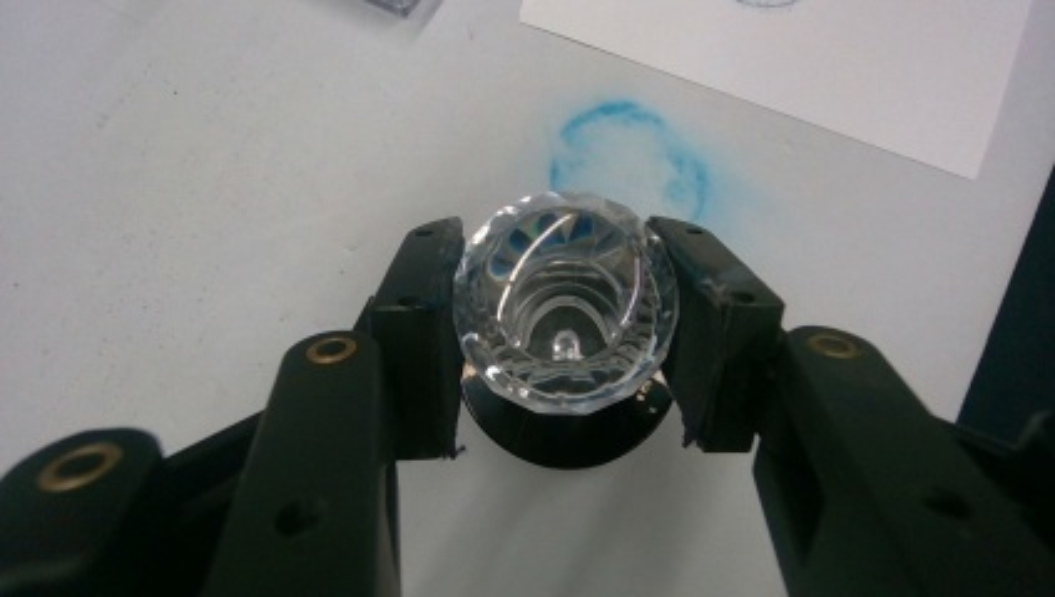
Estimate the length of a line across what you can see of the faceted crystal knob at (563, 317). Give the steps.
True size ≈ 4.0 cm
Endpoints: (558, 410), (571, 194)
Size in pixels = √((571 - 558)² + (410 - 194)²) = 216 px
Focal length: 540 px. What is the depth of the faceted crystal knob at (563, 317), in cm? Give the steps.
Depth = focal length × true size / size in pixels = 540 × 4.0 / 216 = 10.0 cm
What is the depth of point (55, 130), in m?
0.172
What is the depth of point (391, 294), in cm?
8.4
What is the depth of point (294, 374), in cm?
7.2
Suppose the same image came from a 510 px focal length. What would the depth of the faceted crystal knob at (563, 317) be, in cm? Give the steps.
Depth = focal length × true size / size in pixels = 510 × 4.0 / 216 = 9.4 cm
